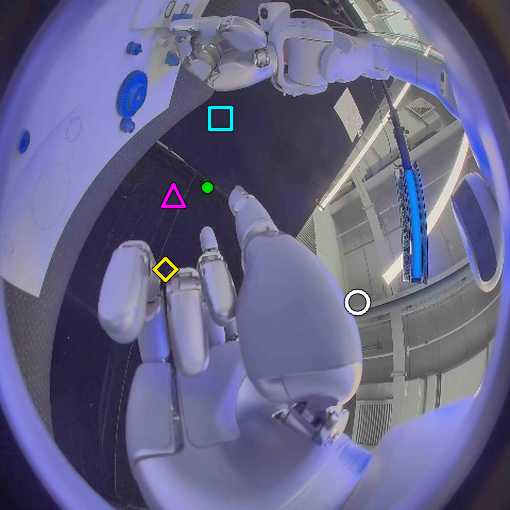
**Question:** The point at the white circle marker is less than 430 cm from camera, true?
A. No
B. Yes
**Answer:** B

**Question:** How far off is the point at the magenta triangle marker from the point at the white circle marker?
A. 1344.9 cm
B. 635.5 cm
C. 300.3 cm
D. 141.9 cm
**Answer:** C

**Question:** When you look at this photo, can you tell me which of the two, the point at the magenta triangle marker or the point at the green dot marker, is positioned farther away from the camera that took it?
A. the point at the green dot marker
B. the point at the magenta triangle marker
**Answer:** A

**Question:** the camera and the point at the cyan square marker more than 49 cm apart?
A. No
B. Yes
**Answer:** B

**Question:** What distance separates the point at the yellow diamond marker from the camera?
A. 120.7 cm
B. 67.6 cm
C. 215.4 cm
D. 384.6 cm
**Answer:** B

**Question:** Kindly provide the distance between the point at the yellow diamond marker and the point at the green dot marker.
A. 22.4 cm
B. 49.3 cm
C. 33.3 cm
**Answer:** B

